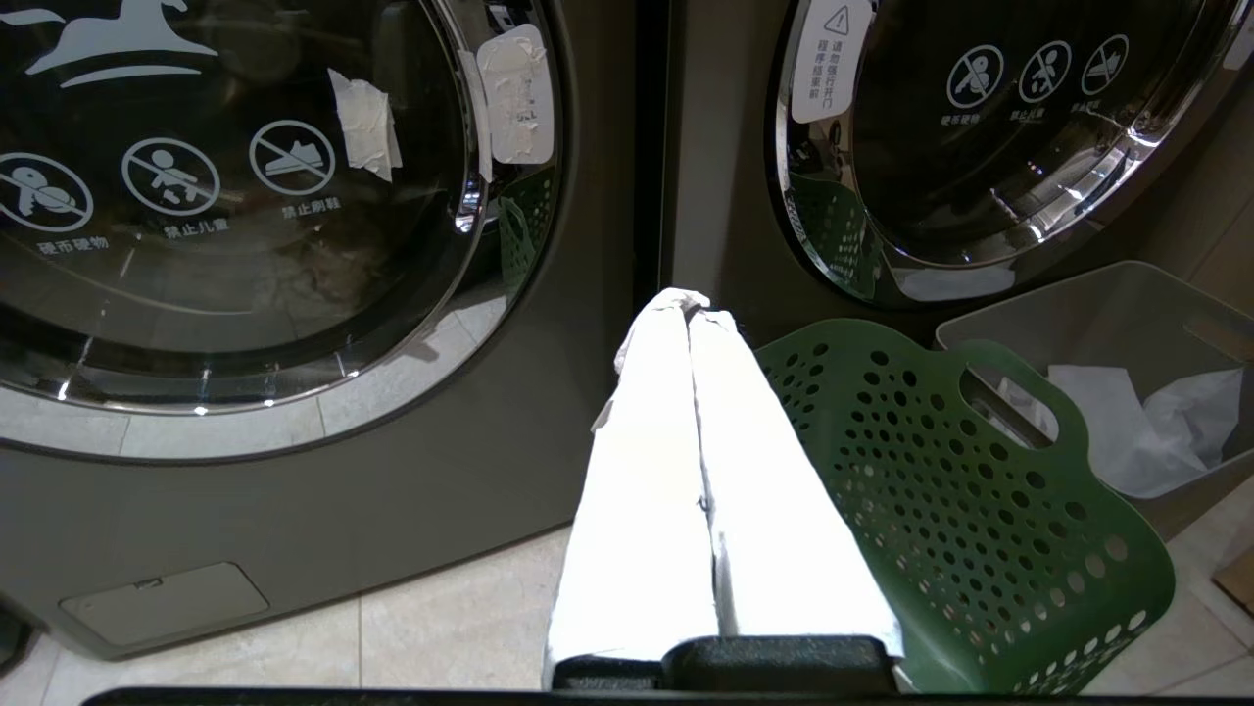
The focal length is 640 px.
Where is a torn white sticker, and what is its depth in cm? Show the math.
Position in the image: (511, 57)
Edges: (488, 101), (551, 90)
Apparent size = sqrt((551 - 488)**2 + (101 - 90)**2) = 64 px
Real size ~ 4.5 cm
Distance = focal length * real size / apparent size = 640 * 4.5 / 64 = 45.0 cm
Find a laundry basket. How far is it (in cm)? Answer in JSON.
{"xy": [1021, 562], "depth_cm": 60.3}
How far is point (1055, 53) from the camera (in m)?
0.542
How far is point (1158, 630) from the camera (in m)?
0.727
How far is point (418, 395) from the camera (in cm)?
59.2
